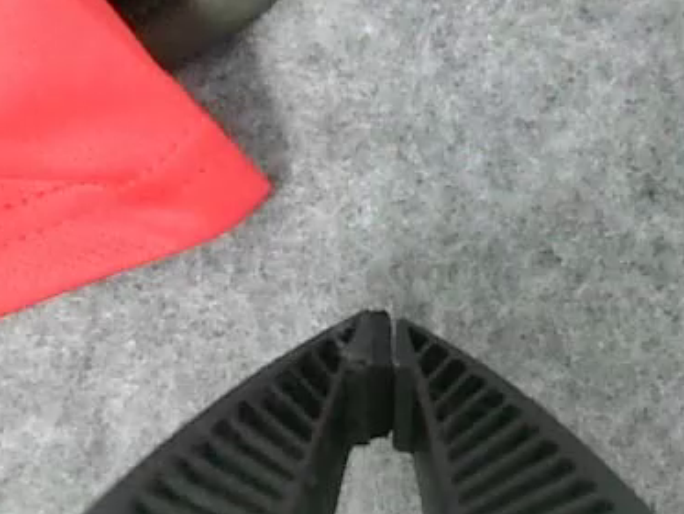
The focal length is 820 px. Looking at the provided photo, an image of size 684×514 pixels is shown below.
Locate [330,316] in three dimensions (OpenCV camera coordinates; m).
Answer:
(-0.002, 0.010, 0.140)

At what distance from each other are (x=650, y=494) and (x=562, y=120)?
63mm

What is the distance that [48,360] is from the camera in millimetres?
148

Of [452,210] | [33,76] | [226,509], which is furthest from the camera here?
[452,210]

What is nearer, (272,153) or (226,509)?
(226,509)

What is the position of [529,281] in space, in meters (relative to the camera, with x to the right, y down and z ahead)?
(0.031, 0.004, 0.135)

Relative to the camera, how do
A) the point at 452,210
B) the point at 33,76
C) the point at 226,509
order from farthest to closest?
the point at 452,210
the point at 33,76
the point at 226,509

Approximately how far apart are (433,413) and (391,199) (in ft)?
0.149

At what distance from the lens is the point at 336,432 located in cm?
10.8

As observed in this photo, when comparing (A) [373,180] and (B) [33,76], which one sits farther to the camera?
(A) [373,180]

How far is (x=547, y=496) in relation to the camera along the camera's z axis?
89 millimetres

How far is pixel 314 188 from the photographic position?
5.57 inches

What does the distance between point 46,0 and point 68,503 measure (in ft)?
0.268

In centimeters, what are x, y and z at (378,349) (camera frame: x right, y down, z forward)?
(0.5, 1.3, 12.1)

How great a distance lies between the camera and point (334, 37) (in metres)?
0.142

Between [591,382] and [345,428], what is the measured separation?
0.044 metres

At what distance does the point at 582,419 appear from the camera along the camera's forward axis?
0.436ft

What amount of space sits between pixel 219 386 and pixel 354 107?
5.2cm

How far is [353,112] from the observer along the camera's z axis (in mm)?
141

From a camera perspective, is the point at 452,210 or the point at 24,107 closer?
the point at 24,107

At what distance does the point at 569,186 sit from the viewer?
5.30 inches

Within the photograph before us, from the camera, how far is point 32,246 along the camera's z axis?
0.132 metres

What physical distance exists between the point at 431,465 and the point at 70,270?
67 mm
